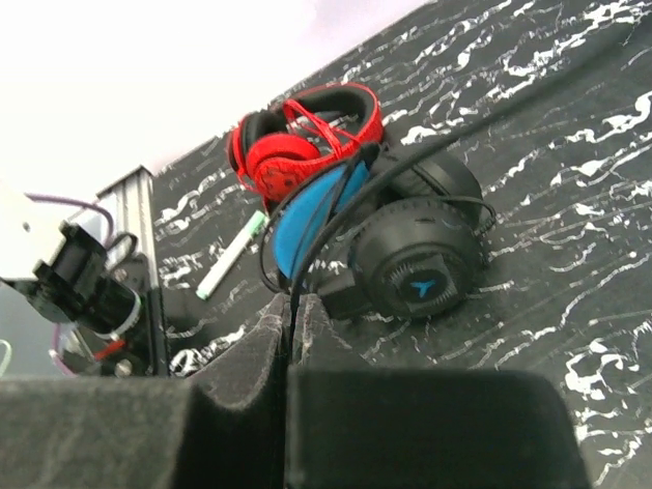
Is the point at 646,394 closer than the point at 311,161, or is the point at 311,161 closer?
the point at 646,394

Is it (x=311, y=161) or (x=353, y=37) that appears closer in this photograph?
(x=311, y=161)

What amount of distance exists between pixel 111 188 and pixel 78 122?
12.4cm

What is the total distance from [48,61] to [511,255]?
0.630 m

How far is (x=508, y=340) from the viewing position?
343 millimetres

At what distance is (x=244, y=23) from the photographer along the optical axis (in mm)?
651

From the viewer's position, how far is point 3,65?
23.10 inches

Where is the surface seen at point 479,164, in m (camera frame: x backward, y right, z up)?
(-0.460, 0.156, 0.082)

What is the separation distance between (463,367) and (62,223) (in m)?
0.386

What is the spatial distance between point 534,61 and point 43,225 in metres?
0.546

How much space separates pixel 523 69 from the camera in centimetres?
51.6

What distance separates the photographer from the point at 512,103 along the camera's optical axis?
49.2 cm

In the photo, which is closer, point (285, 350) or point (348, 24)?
point (285, 350)

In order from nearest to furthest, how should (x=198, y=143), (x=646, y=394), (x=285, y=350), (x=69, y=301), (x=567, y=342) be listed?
(x=285, y=350)
(x=646, y=394)
(x=567, y=342)
(x=69, y=301)
(x=198, y=143)

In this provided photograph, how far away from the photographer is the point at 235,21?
25.40 inches

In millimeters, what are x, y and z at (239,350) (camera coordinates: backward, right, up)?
(-93, -18, -22)

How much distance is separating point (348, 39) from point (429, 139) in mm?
298

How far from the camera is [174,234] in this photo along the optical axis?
1.980 ft

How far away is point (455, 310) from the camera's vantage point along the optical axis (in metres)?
0.376

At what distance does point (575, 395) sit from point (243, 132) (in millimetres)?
413

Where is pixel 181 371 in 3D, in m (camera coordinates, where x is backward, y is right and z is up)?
(-0.457, -0.148, -0.130)

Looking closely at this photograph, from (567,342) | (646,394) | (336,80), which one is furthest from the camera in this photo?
(336,80)

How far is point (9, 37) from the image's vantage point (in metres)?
0.569
